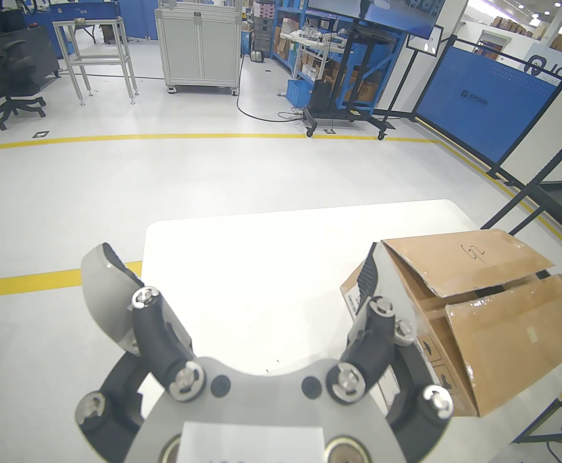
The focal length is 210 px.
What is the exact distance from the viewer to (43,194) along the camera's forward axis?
1.232 meters

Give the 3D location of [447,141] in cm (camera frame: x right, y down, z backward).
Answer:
(238.5, -128.4, -307.4)

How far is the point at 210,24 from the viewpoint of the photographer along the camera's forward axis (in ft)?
7.702

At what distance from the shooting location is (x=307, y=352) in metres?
0.363

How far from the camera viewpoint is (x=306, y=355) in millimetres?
359

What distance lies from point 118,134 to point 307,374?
2.522 meters

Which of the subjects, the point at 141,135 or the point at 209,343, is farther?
the point at 141,135

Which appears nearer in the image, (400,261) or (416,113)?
(400,261)

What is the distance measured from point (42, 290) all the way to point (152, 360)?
1.368 metres

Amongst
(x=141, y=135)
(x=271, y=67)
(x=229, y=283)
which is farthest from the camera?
(x=271, y=67)

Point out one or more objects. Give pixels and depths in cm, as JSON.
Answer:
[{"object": "box", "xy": [486, 304], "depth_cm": 27.0}]

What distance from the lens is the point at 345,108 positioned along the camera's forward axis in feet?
9.362

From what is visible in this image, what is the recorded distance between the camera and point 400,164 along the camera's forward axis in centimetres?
233.1

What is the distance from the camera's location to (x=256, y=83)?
351.2 centimetres

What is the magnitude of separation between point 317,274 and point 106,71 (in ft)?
14.811

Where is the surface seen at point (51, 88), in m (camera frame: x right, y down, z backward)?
(-2.974, -1.878, -2.342)

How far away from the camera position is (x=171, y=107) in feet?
7.885

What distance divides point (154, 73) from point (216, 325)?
429.0 cm
